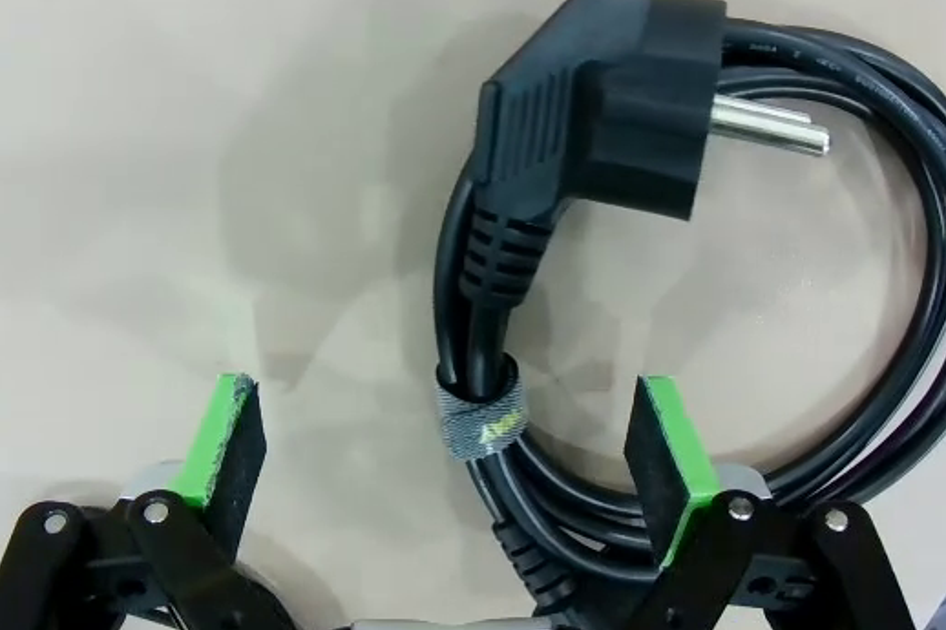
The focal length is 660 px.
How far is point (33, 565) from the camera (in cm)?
7.4
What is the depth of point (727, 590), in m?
0.072
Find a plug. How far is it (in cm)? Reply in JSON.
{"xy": [605, 108], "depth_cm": 9.7}
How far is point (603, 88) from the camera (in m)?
0.096
